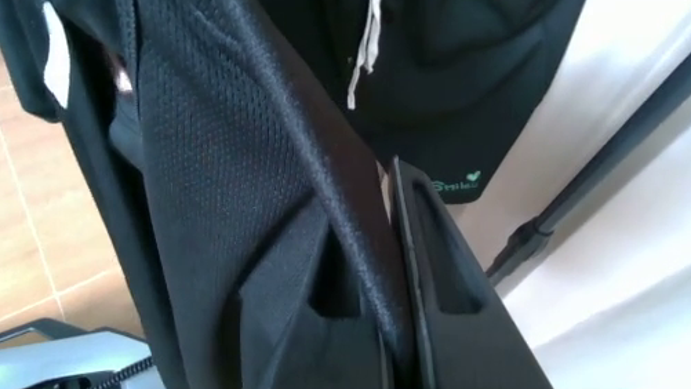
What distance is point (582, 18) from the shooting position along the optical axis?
0.516m

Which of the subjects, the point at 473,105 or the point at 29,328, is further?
the point at 29,328

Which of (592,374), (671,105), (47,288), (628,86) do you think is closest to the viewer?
(671,105)

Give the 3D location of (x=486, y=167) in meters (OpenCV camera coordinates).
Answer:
(0.217, -0.041, 0.680)

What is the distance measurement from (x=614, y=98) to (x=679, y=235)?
194 mm

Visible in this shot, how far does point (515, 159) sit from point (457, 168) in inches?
4.30

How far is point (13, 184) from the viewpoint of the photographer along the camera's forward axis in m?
1.195

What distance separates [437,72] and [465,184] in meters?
0.219

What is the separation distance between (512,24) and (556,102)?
0.163m

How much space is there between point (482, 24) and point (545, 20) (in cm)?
7.8

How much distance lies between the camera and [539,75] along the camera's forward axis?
56.3 centimetres

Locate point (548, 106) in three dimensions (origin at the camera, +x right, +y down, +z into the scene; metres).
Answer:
(0.283, -0.122, 0.614)

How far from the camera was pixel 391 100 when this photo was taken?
1.939 feet

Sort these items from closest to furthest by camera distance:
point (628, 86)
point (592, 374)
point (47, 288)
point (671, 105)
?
point (671, 105)
point (628, 86)
point (592, 374)
point (47, 288)

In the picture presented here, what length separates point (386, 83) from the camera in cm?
56.9

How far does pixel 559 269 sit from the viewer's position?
705 millimetres

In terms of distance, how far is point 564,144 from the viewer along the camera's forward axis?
2.125 ft

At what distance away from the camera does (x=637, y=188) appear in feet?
1.749

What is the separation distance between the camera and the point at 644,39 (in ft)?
1.616

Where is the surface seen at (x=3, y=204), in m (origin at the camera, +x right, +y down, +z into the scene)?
(-0.908, 0.027, 1.160)

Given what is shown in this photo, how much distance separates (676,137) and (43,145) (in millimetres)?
1466

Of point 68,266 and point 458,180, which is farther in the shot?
point 68,266
